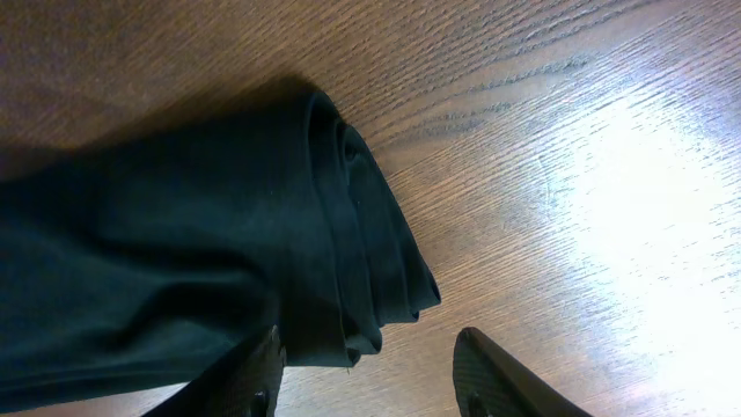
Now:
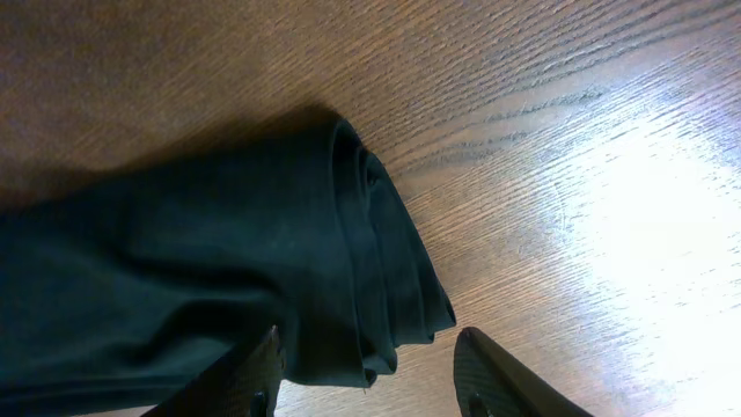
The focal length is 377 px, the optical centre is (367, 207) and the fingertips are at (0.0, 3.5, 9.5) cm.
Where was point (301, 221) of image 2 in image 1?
[279, 199]
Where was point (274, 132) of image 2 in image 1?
[249, 106]
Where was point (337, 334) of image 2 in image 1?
[319, 314]
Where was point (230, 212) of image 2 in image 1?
[205, 190]
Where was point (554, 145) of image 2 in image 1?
[538, 116]
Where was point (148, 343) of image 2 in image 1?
[125, 328]
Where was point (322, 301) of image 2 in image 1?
[303, 281]
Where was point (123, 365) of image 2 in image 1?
[100, 352]
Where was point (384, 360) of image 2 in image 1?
[369, 340]
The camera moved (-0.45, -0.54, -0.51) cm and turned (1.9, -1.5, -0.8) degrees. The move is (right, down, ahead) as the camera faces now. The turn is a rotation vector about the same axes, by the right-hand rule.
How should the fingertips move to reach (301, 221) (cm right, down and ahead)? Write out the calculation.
In image 1: (279, 199)
Lens distortion: small
With the camera's turn undone = (279, 199) rotated by (-1.9, 1.5, 0.8) degrees = (289, 210)
Parallax in x = 289 - 301 = -12 px
Pixels from centre = 289 - 367 = -78 px
Depth = (focal length * move right - pixels from centre * move ahead) / parallax = (377 * (-0.45) - (-78) * (-0.51)) / (-12) = (-169.65 - 39.78) / (-12) = -209.43 / (-12) = 17.5 cm
Right of the camera = (x - centre x) * depth / focal length = (301 - 367) * 17.5 / 377 = -3.1 cm
Down from the camera = (y - centre y) * depth / focal length = (221 - 207) * 17.5 / 377 = 0.6 cm
Offset = (right, down, depth) - fingertips = (-3.1, 0.6, 17.5) - (0.0, 3.5, 9.5) = (-3.1, -2.9, 8.0) cm
Would the fingertips close on that exact spot? no
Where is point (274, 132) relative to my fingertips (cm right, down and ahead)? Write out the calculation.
In image 1: (249, 106)
Lens distortion: small
With the camera's turn undone = (249, 106) rotated by (-1.9, 1.5, 0.8) degrees = (262, 118)
Parallax in y = 118 - 132 = -14 px
Pixels from centre = 118 - 207 = -89 px
Depth = (focal length * move down - pixels from centre * move ahead) / parallax = (377 * (-0.54) - (-89) * (-0.51)) / (-14) = (-203.58 - 45.39) / (-14) = -248.97 / (-14) = 17.8 cm
Right of the camera = (x - centre x) * depth / focal length = (274 - 367) * 17.8 / 377 = -4.4 cm
Down from the camera = (y - centre y) * depth / focal length = (132 - 207) * 17.8 / 377 = -3.5 cm
Offset = (right, down, depth) - fingertips = (-4.4, -3.5, 17.8) - (0.0, 3.5, 9.5) = (-4.4, -7.0, 8.3) cm
Would the fingertips close on that exact spot? no
